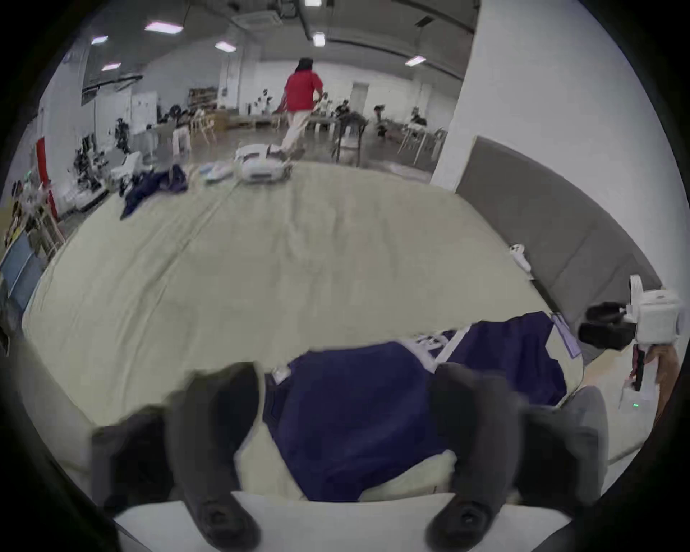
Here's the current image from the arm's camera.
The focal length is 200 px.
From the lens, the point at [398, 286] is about 15.9 inches away.
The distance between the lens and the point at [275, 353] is 10.5 inches.
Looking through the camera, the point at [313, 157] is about 118.1 inches away.
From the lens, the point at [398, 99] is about 188.5 inches away.
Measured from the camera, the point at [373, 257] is 17.9 inches away.
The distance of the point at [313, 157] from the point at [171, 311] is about 134.6 inches.
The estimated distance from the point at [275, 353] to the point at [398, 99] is 297.1 inches.
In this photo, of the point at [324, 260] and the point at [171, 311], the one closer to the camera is the point at [171, 311].
